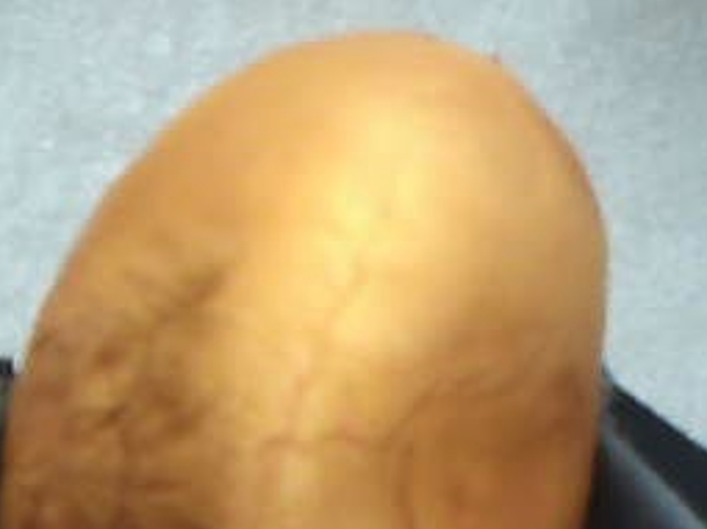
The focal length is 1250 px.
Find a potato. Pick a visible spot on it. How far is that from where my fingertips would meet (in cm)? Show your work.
Where the fingertips would meet: pixel (300, 389), depth ≈ 13.4 cm
Potato: pixel (295, 433), depth ≈ 8.9 cm
Forward = object depth − fingertip depth = 8.9 − 13.4 = -4.5 cm
Right of the fingertips ≈ 0.0 cm
Down from the fingertips ≈ -0.5 cm
Straight-line distance = √(forward² + right² + down²) = √((-4.5)² + 0.0² + (-0.5)²) = 4.5 cm
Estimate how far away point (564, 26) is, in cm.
32.7
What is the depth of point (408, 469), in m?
0.091
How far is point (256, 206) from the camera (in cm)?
9.7
